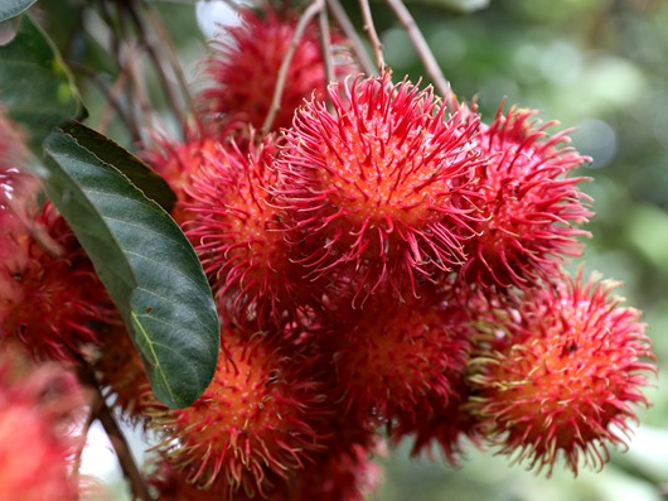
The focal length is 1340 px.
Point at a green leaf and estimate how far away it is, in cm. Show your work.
Position in the image: (139, 263)
Edge pixels: (66, 131), (204, 389)
Span in the image = √((204 - 66)² + (389 - 131)²) = 293 px
Real span ≈ 7.6 cm
Distance = focal length · real span / span in the image = 1340 · 7.6 / 293 = 34.8 cm
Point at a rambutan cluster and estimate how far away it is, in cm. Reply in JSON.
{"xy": [377, 295], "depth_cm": 38.3}
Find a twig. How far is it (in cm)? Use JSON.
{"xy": [410, 29], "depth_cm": 42.3}
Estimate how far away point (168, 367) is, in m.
0.352
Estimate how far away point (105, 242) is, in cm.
33.7
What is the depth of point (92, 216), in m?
0.335
